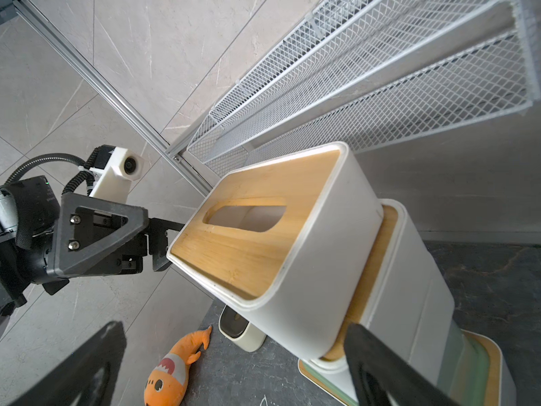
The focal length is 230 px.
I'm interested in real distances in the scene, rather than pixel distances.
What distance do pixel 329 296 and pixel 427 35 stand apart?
0.613 ft

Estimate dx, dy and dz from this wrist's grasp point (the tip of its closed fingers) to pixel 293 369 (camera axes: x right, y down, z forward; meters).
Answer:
(0.056, 0.260, 0.370)

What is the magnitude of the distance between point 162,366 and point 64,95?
2.473 feet

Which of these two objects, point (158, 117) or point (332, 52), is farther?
point (158, 117)

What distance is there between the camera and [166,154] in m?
0.733

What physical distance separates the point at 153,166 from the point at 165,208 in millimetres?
139

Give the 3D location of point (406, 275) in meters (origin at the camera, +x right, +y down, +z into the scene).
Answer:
(0.090, 0.046, 0.168)

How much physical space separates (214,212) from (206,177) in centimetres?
60.1

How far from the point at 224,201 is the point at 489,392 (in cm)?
30.8

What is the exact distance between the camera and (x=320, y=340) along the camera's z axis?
13.1cm

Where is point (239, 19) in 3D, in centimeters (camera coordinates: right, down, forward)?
(-5.0, -26.3, 34.6)

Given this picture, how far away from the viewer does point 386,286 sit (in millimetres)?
149

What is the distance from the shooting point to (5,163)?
18.95 inches

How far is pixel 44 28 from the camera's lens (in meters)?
0.535

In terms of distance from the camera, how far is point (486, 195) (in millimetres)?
405

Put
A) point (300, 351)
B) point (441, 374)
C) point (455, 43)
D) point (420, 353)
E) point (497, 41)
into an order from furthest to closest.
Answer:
point (455, 43), point (497, 41), point (441, 374), point (420, 353), point (300, 351)

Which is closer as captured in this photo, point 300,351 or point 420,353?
point 300,351

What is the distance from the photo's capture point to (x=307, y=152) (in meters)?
0.185

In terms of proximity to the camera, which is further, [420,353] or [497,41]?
[497,41]

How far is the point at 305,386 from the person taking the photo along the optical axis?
1.422ft

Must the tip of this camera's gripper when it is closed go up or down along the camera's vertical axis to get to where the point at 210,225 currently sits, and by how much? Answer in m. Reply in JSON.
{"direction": "up", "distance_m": 0.031}

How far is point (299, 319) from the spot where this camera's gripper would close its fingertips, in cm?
3.9

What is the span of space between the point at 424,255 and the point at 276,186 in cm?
12.0

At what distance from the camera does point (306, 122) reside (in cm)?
42.6

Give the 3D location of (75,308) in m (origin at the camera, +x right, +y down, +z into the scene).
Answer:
(-0.538, 0.271, 0.554)

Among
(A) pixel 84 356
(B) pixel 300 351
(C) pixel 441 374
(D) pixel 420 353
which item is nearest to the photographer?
(A) pixel 84 356

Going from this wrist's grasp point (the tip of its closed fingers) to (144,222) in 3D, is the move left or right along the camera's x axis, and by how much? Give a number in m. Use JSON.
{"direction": "left", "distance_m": 0.090}
